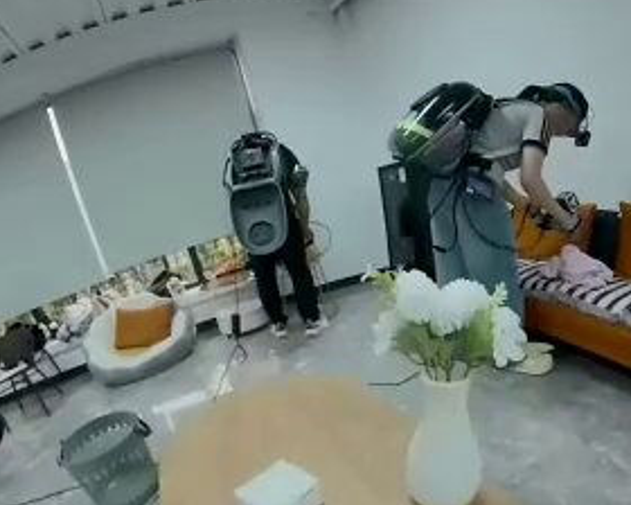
lens-to-surface at (x=246, y=125) distance	3.30 meters
depth reading for the surface at (x=521, y=461)	0.91 meters
3D distance between the surface at (x=400, y=138) and the surface at (x=521, y=461)	1.21 meters
camera proximity the surface at (x=224, y=366) vs the surface at (x=400, y=138)	The surface at (x=400, y=138)
